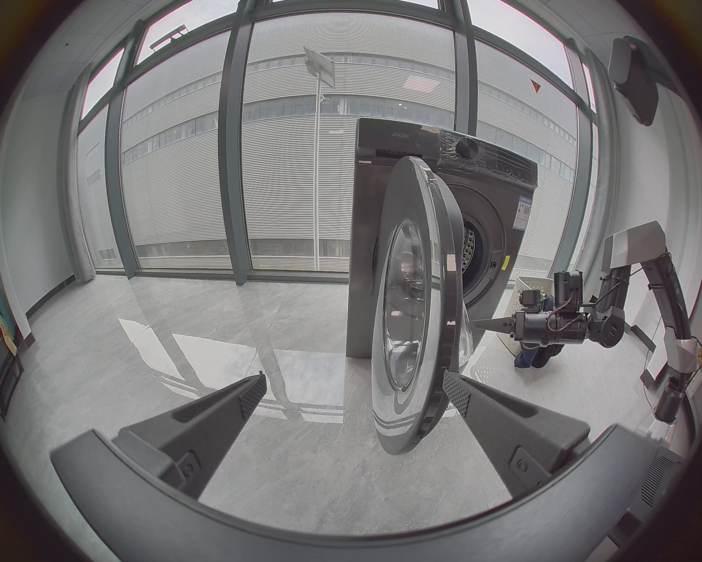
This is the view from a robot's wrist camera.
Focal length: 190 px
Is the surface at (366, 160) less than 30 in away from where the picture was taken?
Yes.
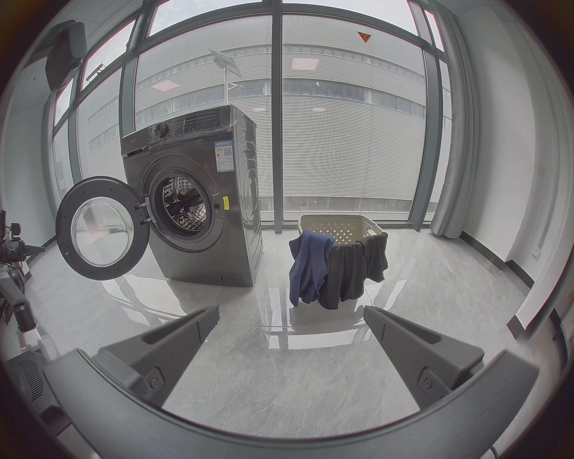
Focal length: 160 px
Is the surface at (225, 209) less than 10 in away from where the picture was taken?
No.
